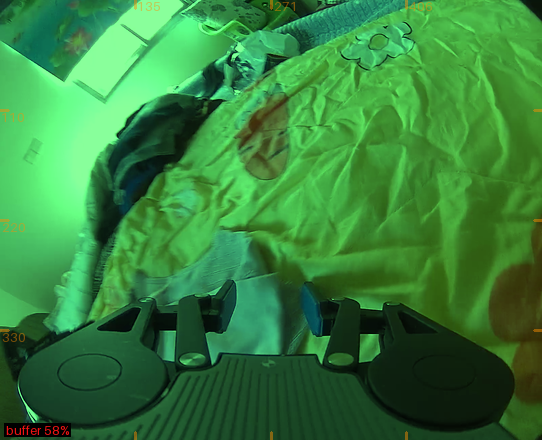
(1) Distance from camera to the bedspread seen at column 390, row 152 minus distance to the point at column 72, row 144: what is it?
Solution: approximately -115.0 cm
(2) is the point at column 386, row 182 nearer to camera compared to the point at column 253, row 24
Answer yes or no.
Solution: yes
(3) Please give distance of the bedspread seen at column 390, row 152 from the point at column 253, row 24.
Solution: approximately 172.4 cm
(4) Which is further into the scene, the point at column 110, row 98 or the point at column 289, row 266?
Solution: the point at column 110, row 98
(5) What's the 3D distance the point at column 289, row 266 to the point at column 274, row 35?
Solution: approximately 45.8 cm
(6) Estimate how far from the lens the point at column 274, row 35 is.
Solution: approximately 38.9 cm
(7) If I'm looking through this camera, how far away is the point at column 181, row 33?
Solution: approximately 144.3 cm
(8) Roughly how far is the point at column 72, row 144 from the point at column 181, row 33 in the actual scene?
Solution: approximately 117.5 cm
